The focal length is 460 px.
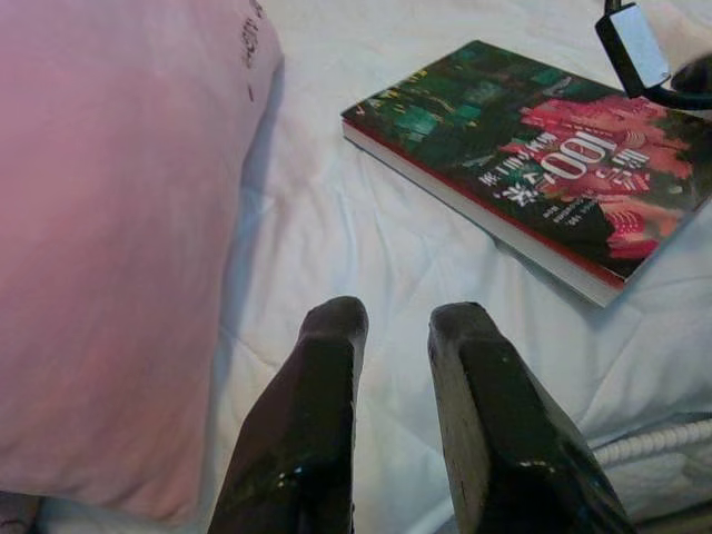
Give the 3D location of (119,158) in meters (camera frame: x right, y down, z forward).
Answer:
(-0.097, -0.043, 0.181)

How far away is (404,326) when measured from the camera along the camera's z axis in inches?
9.34

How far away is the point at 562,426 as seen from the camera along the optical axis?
6.2 centimetres

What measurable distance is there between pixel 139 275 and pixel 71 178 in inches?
1.68

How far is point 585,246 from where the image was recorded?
21.6cm

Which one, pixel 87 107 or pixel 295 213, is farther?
pixel 295 213

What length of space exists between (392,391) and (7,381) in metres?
0.157

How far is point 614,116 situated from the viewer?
0.271 m

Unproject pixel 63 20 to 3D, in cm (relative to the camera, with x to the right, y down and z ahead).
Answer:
(-12.3, -10.2, 18.7)

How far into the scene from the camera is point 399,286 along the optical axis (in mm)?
245

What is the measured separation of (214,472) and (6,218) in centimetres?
13.8

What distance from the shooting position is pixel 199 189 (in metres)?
0.222

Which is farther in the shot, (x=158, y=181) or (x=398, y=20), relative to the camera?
(x=398, y=20)

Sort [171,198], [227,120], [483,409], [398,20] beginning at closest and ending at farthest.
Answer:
1. [483,409]
2. [171,198]
3. [227,120]
4. [398,20]

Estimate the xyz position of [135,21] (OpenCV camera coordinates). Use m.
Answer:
(-0.108, -0.118, 0.216)

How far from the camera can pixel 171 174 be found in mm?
203

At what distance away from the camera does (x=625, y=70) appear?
186 millimetres

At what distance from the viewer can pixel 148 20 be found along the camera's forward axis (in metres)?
0.223

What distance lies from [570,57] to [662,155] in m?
0.118

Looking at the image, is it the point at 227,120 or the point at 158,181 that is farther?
the point at 227,120

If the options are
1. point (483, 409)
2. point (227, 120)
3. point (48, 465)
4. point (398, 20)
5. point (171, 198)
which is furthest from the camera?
point (398, 20)

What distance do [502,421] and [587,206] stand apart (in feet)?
0.667

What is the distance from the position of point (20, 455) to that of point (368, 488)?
0.142 m
